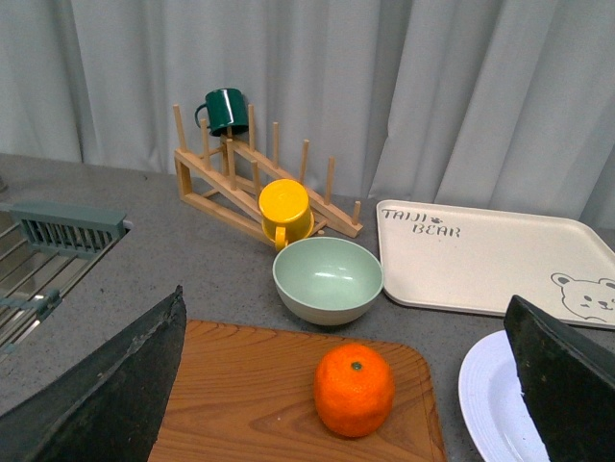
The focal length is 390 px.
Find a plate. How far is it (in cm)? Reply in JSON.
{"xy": [503, 430], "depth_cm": 35.5}
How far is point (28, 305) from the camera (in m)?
0.529
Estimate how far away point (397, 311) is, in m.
0.503
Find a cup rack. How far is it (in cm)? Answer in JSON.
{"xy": [202, 164], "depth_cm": 63.9}
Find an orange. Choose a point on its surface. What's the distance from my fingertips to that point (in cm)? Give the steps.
Where the fingertips would meet: at (346, 306), depth ≈ 10.2 cm
Orange: at (353, 377), depth ≈ 32.3 cm
Forward = object depth − fingertip depth = 32.3 − 10.2 = 22.1 cm
Right of the fingertips ≈ 2.9 cm
Down from the fingertips ≈ 10.0 cm
Distance = √(forward² + right² + down²) = √(22.1² + 2.9² + 10.0²) = 24.4 cm
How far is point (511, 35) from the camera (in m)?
0.560
